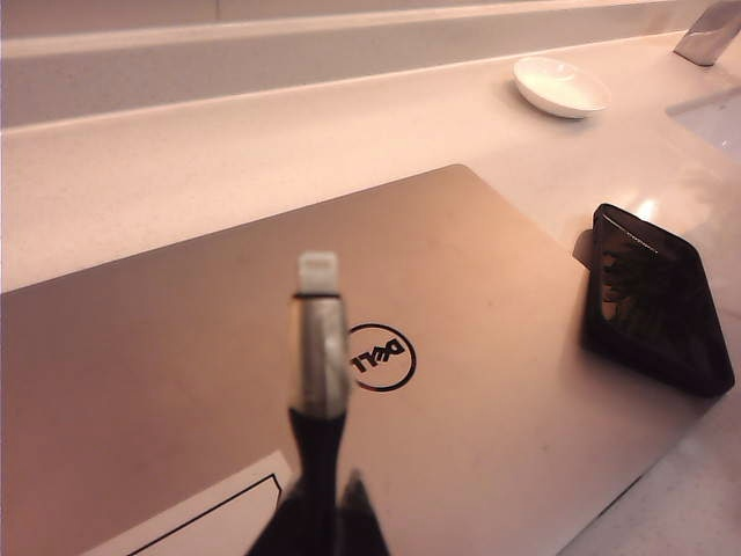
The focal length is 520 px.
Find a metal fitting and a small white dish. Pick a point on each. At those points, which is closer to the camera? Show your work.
Metal fitting: at (709, 33), depth ≈ 69.5 cm
Small white dish: at (562, 87), depth ≈ 56.1 cm
Depths: 56.1 < 69.5
Closer to the camera: small white dish
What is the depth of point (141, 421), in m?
0.216
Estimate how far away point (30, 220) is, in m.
0.305
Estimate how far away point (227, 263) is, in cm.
28.3
